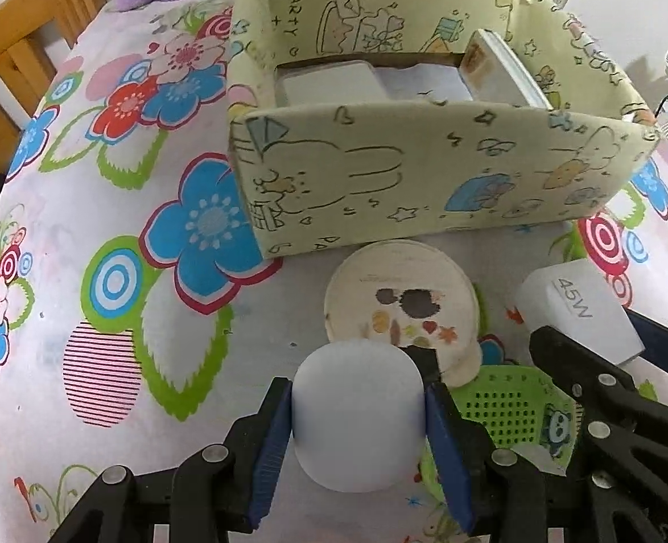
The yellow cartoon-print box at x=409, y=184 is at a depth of 124 millimetres.
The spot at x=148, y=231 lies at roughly 181 millimetres from the camera.
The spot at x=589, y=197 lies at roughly 151 millimetres from the camera.
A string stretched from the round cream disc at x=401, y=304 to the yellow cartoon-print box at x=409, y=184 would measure 59 millimetres.
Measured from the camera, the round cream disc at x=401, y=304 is 159 millimetres away.
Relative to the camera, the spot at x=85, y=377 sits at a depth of 150 millimetres.
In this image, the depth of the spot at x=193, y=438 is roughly 145 millimetres.
